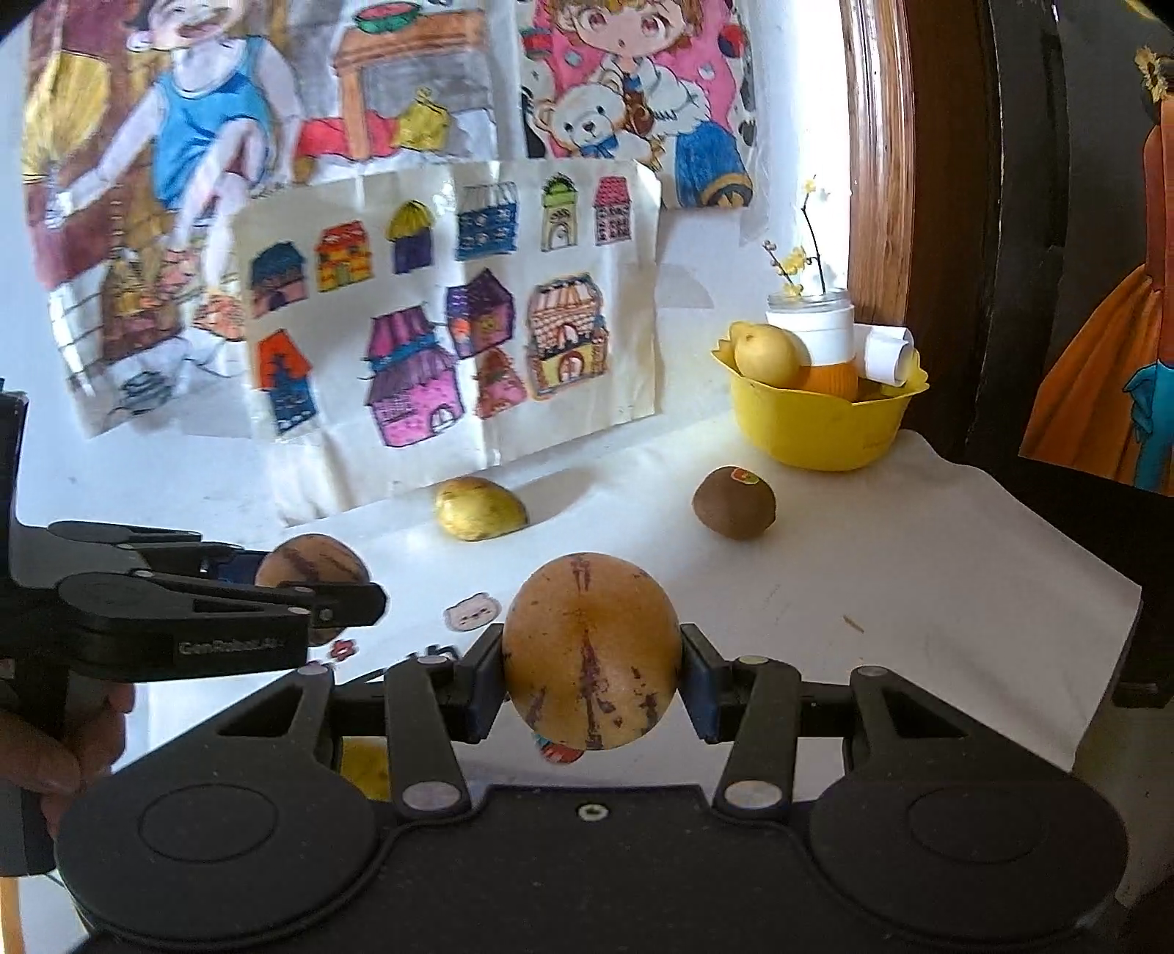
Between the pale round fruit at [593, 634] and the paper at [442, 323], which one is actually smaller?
pale round fruit
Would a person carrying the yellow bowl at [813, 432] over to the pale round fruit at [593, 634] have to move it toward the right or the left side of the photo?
left
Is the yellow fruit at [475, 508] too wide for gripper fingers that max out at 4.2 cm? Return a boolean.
True
